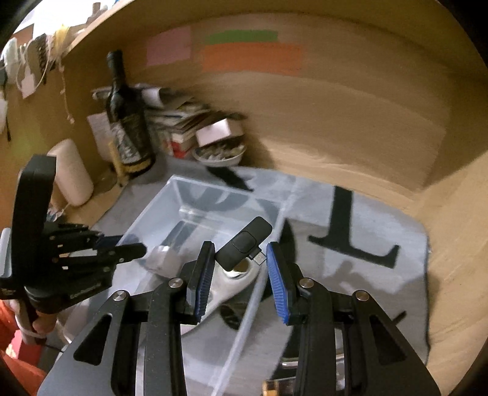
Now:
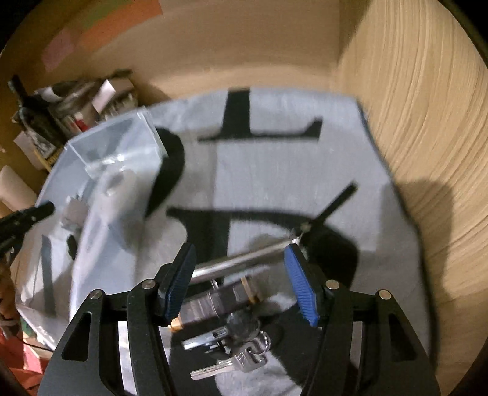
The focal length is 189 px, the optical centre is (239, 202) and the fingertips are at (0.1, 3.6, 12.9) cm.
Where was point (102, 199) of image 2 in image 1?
[221, 278]
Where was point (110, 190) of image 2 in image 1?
[231, 271]
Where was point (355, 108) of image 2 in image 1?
[425, 242]
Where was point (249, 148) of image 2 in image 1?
[346, 262]
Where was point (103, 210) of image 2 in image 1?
[220, 288]
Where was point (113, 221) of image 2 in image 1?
[225, 300]
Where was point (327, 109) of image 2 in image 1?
[406, 238]
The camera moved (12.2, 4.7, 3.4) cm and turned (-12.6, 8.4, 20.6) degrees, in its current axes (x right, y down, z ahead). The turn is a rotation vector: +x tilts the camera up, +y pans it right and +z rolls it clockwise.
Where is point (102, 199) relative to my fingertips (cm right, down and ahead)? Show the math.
Same point in image 1: (221, 278)
Lens distortion: too large to triangulate
Depth: about 16.7 cm
Right of the camera: about -15.0 cm
Down from the camera: about -0.2 cm
From the fingertips = (right, down, depth) - fingertips = (-15.0, -0.2, 16.7) - (0.1, 3.6, 12.9) = (-15.1, -3.8, 3.8) cm
Between the fingers? no
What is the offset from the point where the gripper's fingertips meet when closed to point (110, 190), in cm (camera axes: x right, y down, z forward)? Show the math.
Same point in image 1: (231, 271)
Lens distortion: too large to triangulate
Depth: about 16.9 cm
Right of the camera: about -13.9 cm
Down from the camera: about -1.3 cm
From the fingertips = (right, down, depth) - fingertips = (-13.9, -1.3, 16.9) - (0.1, 3.6, 12.9) = (-14.0, -4.9, 4.0) cm
Between the fingers? no
